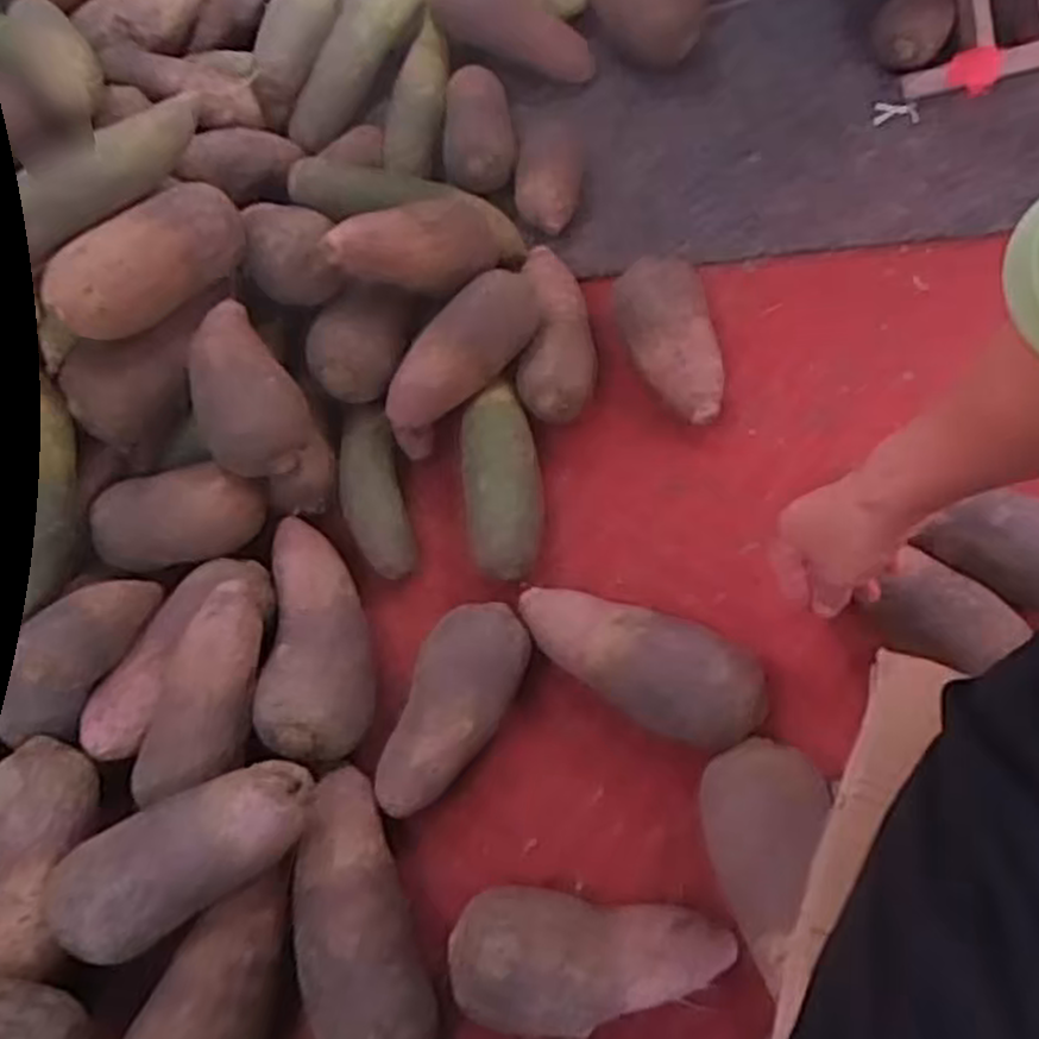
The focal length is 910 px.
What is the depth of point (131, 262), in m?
0.61
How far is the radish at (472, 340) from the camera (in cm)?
69.9
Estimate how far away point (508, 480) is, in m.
0.68
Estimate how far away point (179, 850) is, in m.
0.52
